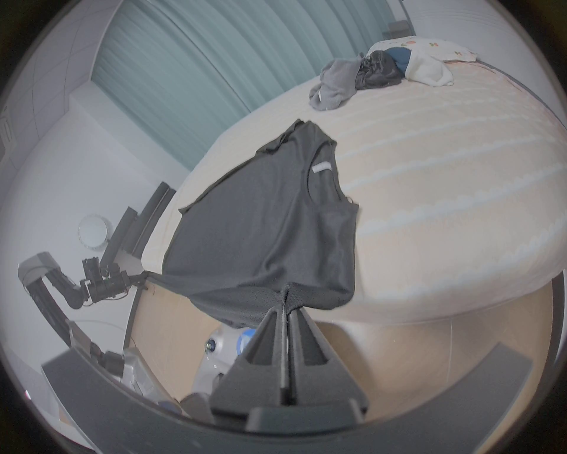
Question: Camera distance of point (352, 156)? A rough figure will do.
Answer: 0.23 m

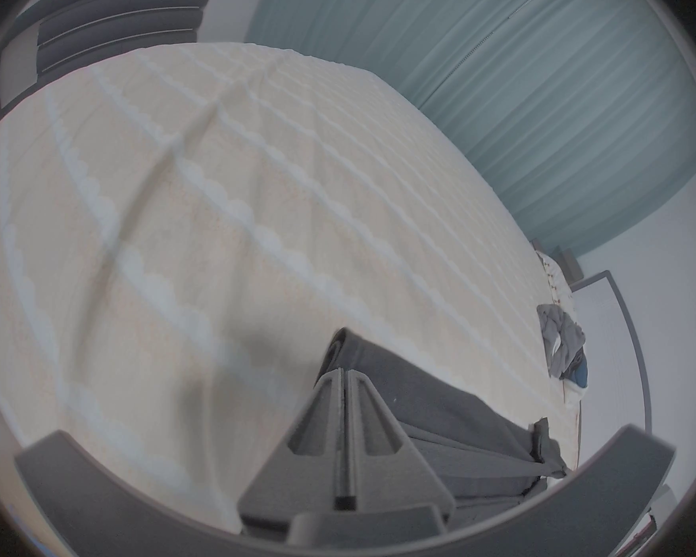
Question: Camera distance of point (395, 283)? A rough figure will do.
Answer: 0.20 m

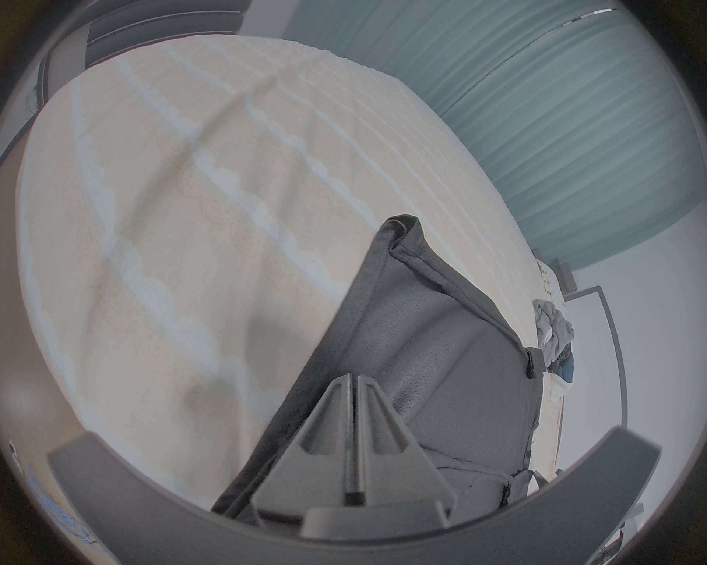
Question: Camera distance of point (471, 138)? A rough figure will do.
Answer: 0.96 m

